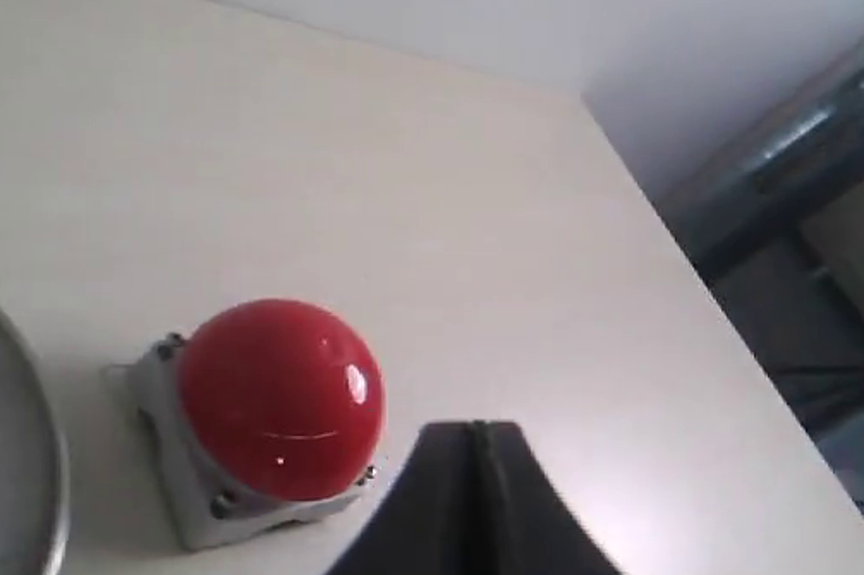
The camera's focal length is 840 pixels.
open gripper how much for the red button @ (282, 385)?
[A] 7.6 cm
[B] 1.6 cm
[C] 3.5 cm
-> A
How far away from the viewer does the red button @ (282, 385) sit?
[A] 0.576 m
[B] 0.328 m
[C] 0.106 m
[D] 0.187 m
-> B
